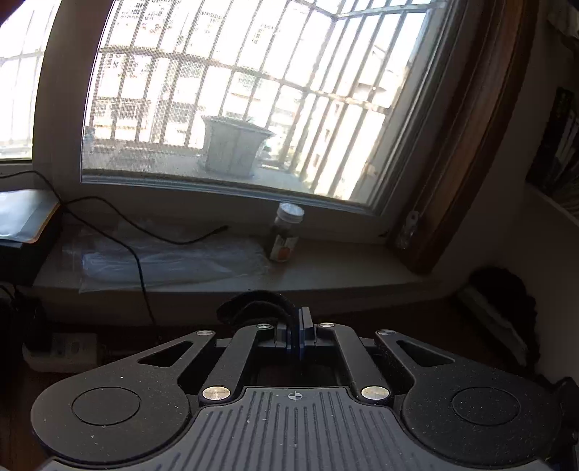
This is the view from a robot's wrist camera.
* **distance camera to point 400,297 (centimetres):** 64
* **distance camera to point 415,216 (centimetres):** 56
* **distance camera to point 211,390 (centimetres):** 6
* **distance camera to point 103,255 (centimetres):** 29
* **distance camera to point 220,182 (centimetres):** 43
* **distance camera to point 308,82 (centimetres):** 39
